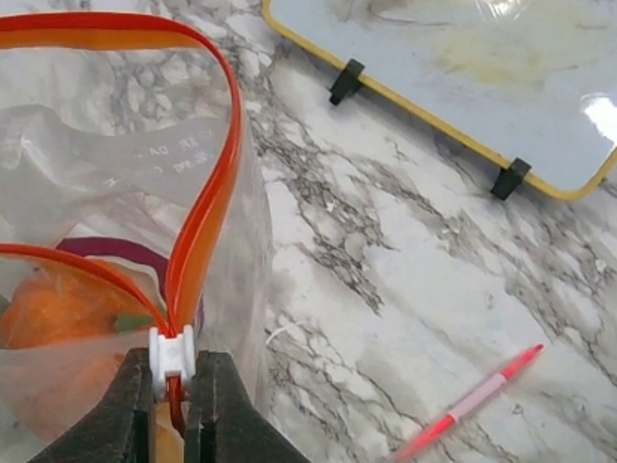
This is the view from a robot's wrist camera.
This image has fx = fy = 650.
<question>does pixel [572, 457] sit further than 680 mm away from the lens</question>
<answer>No.</answer>
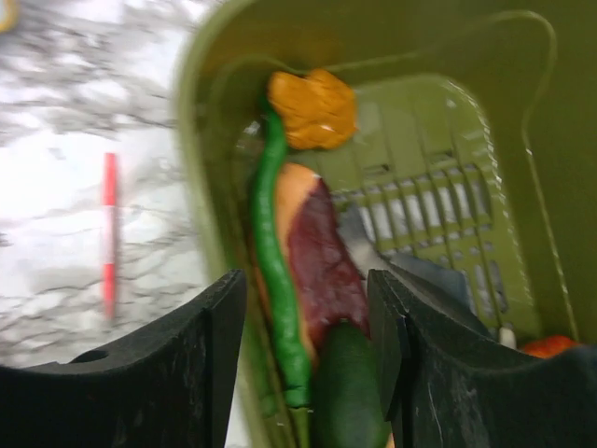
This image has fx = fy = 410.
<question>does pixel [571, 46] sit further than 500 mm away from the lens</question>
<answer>No.</answer>
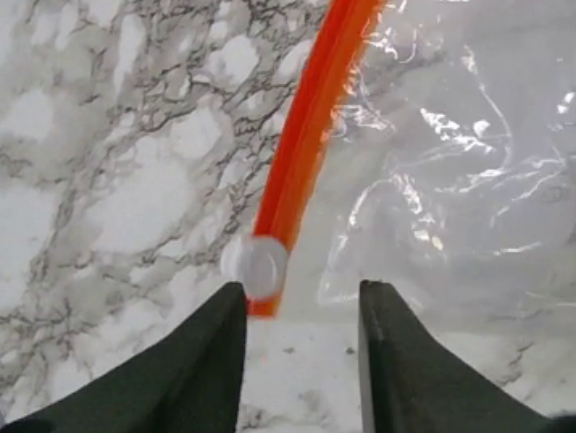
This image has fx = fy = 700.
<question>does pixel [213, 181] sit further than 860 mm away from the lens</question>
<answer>No.</answer>
